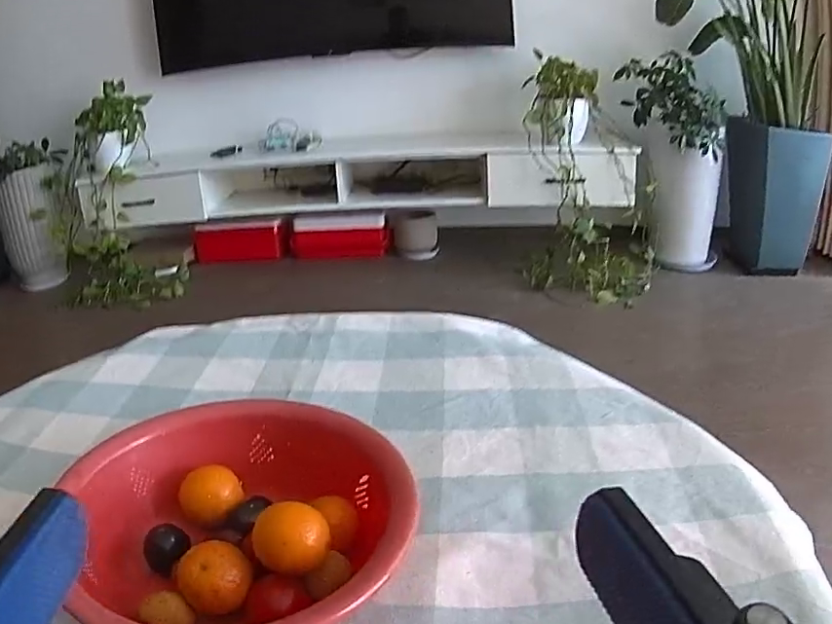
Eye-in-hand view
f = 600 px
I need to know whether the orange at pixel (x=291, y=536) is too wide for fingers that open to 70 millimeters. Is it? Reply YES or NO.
NO.
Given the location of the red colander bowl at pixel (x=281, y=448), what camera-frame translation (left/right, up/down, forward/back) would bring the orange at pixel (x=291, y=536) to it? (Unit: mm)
left by 13, then up by 22, then forward by 100
